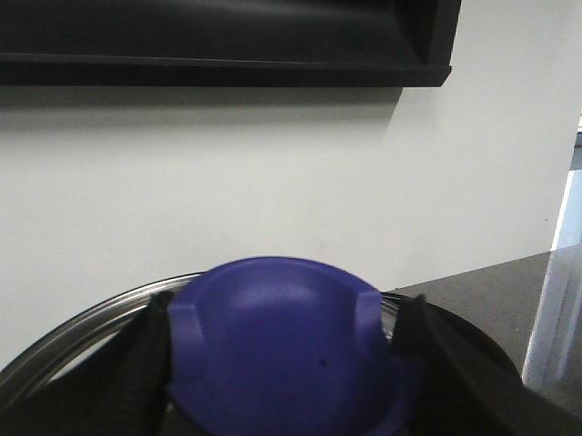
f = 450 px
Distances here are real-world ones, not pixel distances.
Can you measure the spot at pixel (183, 282) to the spot at pixel (42, 275)? 12.8 in
Could you estimate how far the spot at pixel (85, 270) is from the camera? 18.1 in
Does the spot at pixel (327, 259) lie farther from the camera than the spot at pixel (42, 275)? Reply YES or NO. YES
How far would I have to move to get from the spot at pixel (102, 18) to the spot at pixel (401, 291) in a straight line? 20.1 in
Range to the spot at pixel (183, 282)? 7.5 in
is the spot at pixel (102, 18) more distant from the lens than the spot at pixel (401, 291)
Reply YES or NO. NO
Measure how far the spot at pixel (441, 301) and the spot at pixel (327, 259) are from each other. 7.1 in
What is the distance between the camera and the spot at pixel (441, 301)? 25.0 in
